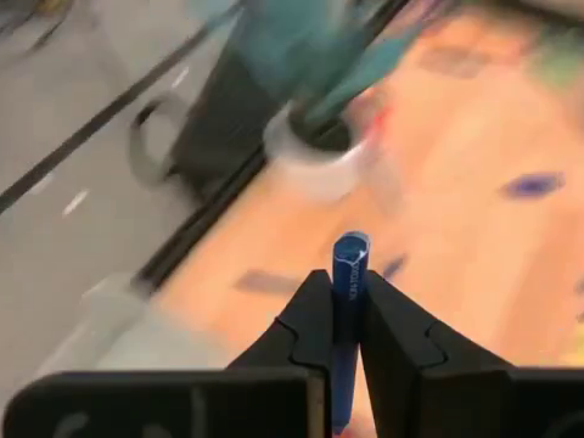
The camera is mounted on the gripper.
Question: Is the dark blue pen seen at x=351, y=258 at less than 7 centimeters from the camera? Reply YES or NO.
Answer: NO

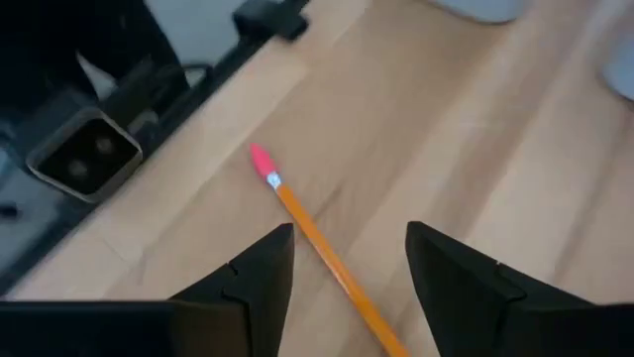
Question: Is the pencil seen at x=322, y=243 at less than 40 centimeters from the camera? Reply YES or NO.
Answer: YES

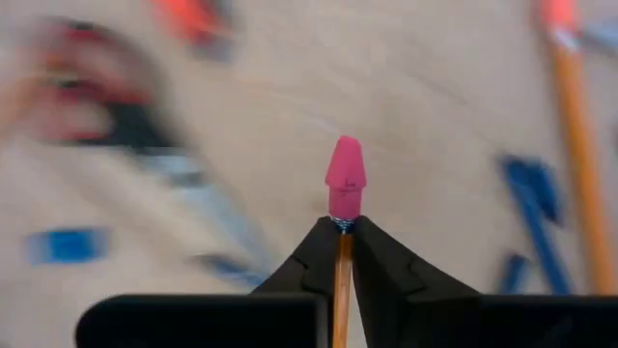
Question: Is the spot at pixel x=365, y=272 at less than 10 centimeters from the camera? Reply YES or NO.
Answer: YES

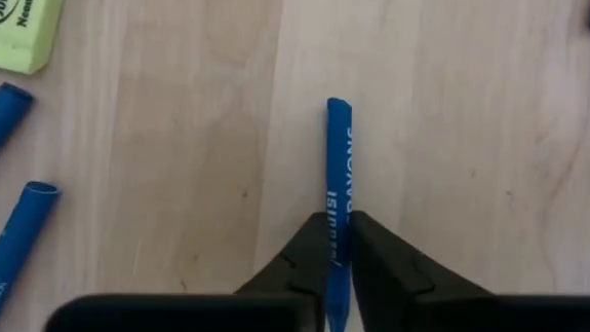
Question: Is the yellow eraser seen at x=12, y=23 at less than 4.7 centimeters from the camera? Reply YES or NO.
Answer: NO

